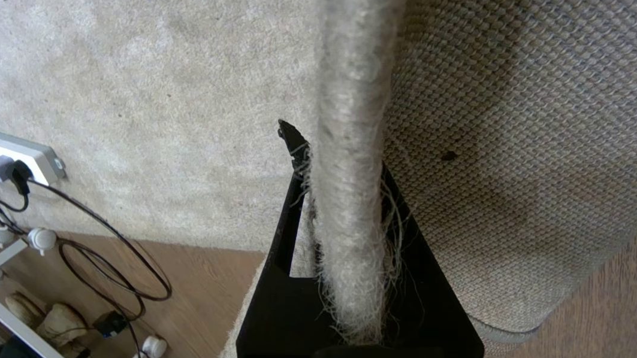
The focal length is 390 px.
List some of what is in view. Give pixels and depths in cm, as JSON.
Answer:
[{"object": "power strip", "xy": [11, 151], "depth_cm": 53.7}]

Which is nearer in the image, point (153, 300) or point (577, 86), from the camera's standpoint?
point (577, 86)

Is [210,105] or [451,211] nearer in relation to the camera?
[451,211]

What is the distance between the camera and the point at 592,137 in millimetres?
122

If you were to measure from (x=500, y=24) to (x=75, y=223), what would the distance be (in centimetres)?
73.4

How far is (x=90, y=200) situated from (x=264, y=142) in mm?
378

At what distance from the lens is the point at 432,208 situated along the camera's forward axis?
0.151 m

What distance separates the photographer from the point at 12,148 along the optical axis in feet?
1.768

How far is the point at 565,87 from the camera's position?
4.47 inches

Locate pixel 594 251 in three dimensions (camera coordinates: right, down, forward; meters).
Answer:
(0.111, 0.029, 0.159)

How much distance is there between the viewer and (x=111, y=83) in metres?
0.407

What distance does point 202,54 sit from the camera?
33.4 centimetres

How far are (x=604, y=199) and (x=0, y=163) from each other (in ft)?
2.221

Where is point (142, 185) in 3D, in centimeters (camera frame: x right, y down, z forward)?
(-22.7, 0.9, 49.8)

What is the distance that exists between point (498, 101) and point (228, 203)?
0.362 meters

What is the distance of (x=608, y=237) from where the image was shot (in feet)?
0.503

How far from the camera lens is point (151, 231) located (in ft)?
1.842

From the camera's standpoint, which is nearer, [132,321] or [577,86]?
[577,86]
